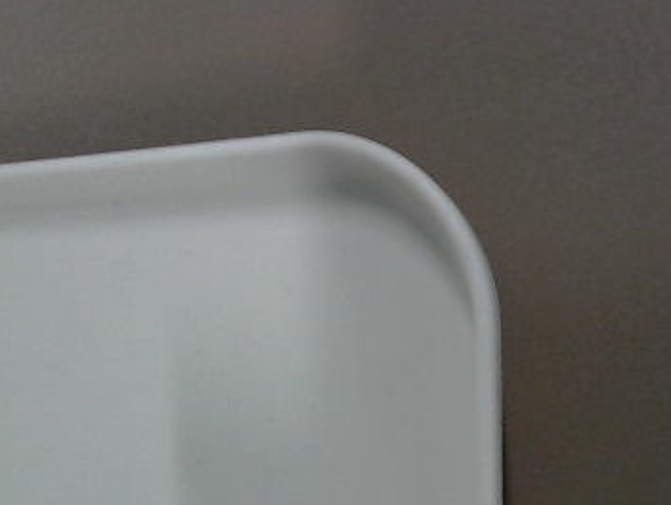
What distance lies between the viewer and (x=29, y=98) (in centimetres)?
25.6

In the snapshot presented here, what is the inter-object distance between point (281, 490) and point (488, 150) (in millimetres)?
88

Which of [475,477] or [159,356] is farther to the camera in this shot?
[159,356]

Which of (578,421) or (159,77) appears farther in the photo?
(159,77)

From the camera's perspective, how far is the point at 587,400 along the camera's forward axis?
0.585ft

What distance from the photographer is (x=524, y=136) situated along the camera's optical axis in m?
0.19

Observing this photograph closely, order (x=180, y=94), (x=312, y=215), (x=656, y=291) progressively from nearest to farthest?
(x=656, y=291), (x=312, y=215), (x=180, y=94)

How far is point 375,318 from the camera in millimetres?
193

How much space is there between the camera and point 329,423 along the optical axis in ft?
0.64

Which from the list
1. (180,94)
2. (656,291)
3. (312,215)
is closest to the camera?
(656,291)

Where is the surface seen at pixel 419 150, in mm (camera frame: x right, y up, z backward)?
(19, 23, -200)

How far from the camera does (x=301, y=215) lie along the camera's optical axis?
0.20 metres

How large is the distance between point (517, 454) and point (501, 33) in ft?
0.30

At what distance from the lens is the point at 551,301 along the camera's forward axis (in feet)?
0.60

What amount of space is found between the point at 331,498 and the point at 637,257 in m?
0.08

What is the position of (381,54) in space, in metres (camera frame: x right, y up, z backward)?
(0.011, 0.045, -0.206)

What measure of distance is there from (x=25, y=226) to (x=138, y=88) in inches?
1.79

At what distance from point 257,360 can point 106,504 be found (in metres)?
0.05

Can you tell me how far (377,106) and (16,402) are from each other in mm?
116

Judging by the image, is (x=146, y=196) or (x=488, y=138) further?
(x=146, y=196)

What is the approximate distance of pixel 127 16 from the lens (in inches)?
9.52

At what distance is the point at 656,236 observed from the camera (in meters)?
0.17

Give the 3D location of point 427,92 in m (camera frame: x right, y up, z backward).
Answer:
(0.021, 0.036, -0.200)
